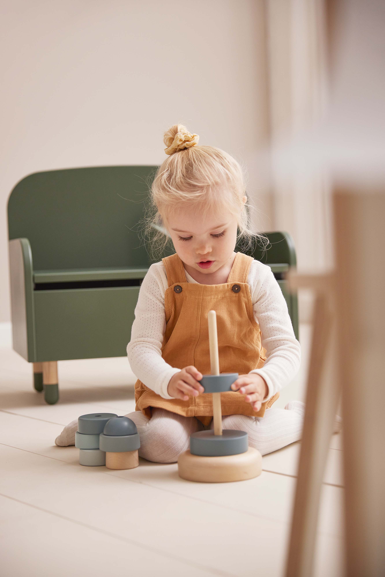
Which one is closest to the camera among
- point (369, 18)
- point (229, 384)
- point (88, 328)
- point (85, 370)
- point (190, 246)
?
point (369, 18)

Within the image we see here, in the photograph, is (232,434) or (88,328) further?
(88,328)

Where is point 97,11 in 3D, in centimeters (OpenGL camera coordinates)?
(-47, 137, -294)

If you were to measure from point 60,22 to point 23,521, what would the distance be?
8.81 ft

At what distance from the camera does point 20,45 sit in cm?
278

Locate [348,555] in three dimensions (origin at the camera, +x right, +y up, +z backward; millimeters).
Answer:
(104, -178, -396)

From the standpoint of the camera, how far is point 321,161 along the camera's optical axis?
1.30ft

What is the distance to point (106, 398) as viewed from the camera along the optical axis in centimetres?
154

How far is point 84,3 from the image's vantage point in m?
2.91

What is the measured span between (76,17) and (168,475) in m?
2.61

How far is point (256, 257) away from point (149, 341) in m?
0.76

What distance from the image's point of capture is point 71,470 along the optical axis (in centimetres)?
94

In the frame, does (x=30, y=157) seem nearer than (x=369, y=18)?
No

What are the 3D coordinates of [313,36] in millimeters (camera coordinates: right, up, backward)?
(623, 1293, -3045)

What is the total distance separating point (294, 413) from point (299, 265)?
79.0 inches

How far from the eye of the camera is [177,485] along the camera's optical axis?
2.78 ft

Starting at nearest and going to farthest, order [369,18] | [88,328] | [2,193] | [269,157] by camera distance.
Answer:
[369,18]
[88,328]
[2,193]
[269,157]

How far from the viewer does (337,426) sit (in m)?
1.10

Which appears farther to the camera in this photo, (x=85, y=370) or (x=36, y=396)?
(x=85, y=370)

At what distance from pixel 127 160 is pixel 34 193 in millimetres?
1248

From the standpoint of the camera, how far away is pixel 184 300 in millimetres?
1053

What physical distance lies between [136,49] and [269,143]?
0.88 m

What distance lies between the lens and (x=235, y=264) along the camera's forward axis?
1077 mm
